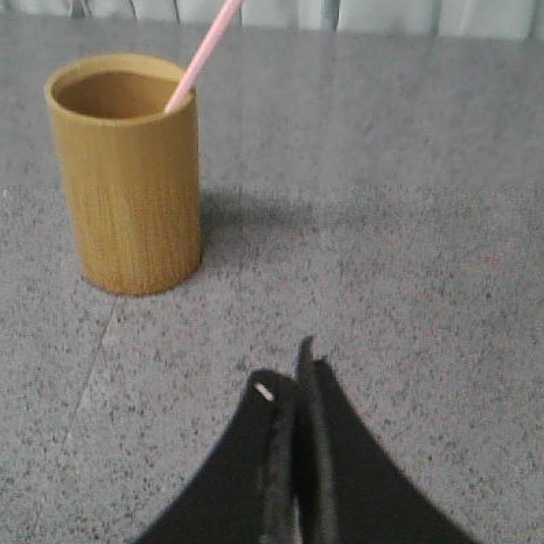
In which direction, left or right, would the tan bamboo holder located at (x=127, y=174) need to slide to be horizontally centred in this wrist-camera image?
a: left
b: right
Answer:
b
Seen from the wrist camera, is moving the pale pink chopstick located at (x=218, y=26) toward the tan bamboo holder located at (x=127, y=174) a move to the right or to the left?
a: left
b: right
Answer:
a
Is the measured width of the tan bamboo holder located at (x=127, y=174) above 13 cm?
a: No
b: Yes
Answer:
a
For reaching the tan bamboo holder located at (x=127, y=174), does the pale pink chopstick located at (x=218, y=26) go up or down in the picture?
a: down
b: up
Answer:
a
